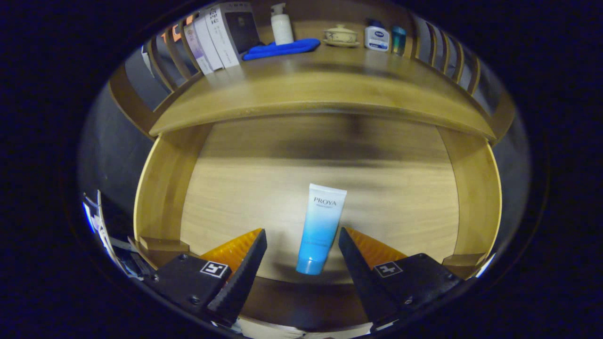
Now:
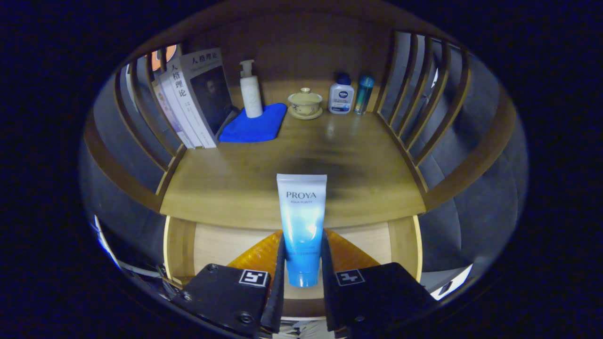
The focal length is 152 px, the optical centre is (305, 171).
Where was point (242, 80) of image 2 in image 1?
[273, 17]
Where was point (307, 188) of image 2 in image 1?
moved
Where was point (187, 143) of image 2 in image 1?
[205, 69]
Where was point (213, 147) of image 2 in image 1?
[235, 64]
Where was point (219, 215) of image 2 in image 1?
[220, 106]
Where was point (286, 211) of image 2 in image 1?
moved
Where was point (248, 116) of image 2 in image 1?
[278, 43]
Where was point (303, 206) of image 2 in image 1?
moved
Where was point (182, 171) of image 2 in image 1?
[192, 90]
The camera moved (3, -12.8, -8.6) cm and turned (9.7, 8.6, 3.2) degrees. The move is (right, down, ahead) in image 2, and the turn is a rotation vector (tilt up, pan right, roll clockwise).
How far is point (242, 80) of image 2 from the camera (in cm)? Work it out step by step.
Match in image 1: (273, 17)
Lens distortion: too large to triangulate
Estimated depth ~ 26.1 cm
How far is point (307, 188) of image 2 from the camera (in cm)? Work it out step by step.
Match in image 1: it moved, so can't triangulate
Estimated depth ~ 11.3 cm
